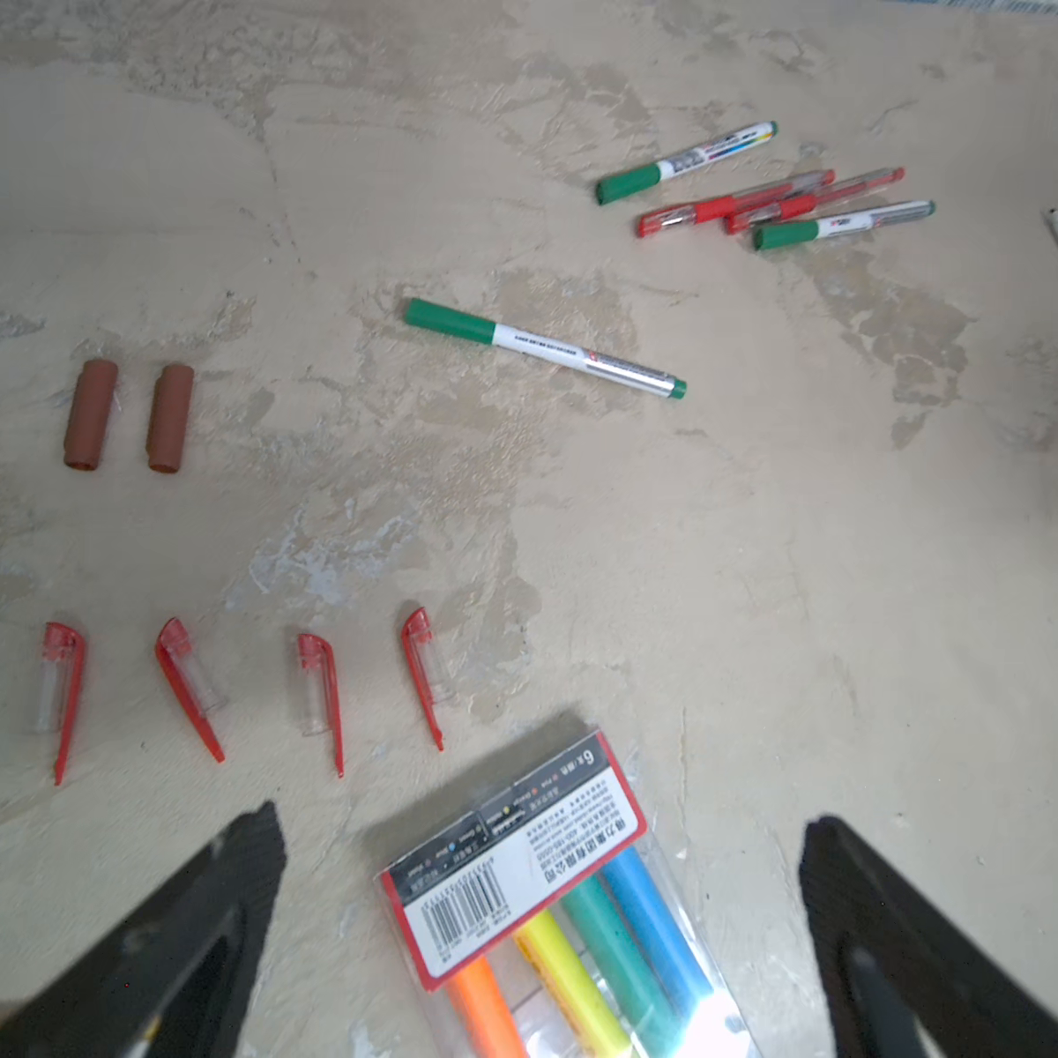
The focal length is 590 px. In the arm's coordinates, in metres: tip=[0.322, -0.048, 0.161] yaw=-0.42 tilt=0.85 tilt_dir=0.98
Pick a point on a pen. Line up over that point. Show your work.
Pen: at (540, 938)
Where the gripper would land: (461, 798)
Gap right in the picture ≈ 0.029 m
Gap up in the picture ≈ -0.042 m
Picture right, in the arm's axes = (cos(yaw), sin(yaw)) = (cos(-0.42), sin(-0.42)) = (0.913, -0.408)
Picture up, in the arm's axes = (-sin(yaw), cos(yaw)) = (0.408, 0.913)
Move = gap right × picture right + gap up × picture up = 0.029 × (0.913, -0.408) + (-0.042) × (0.408, 0.913) = (0.009, -0.050) m
Target = tip + move = (0.322, -0.048) + (0.009, -0.050) = (0.331, -0.098) m
Length of the move = √(0.009² + (-0.050)²) = 0.051 m
Lined up before moving (within 0.02 m)? 0.051 ≥ 0.02, so no
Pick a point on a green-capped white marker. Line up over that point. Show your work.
Green-capped white marker: at (435, 317)
Where the gripper would land: (461, 798)
Gap right in the picture ≈ -0.022 m
Gap up in the picture ≈ 0.196 m
Picture right, in the arm's axes = (cos(yaw), sin(yaw)) = (cos(-0.42), sin(-0.42)) = (0.913, -0.408)
Picture up, in the arm's axes = (-sin(yaw), cos(yaw)) = (0.408, 0.913)
Move = gap right × picture right + gap up × picture up = -0.022 × (0.913, -0.408) + 0.196 × (0.408, 0.913) = (0.060, 0.188) m
Target = tip + move = (0.322, -0.048) + (0.060, 0.188) = (0.382, 0.140) m
Length of the move = √(0.060² + 0.188²) = 0.197 m
Lined up before moving (within 0.02 m)? 0.197 ≥ 0.02, so no
